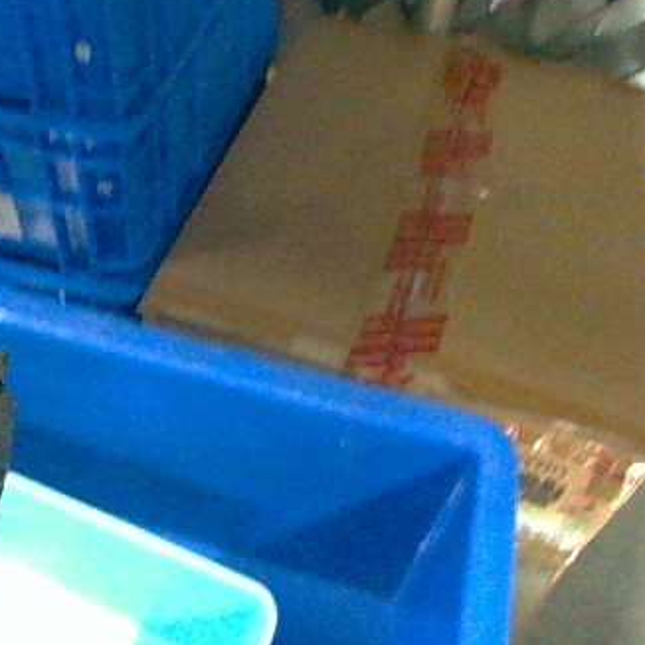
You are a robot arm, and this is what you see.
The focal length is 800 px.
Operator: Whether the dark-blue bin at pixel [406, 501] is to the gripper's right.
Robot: Yes
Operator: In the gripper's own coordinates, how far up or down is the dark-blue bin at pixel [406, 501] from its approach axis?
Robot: It's 23.0 cm down in the gripper's frame.
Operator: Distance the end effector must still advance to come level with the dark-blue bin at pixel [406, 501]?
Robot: Estimated 17.4 cm.
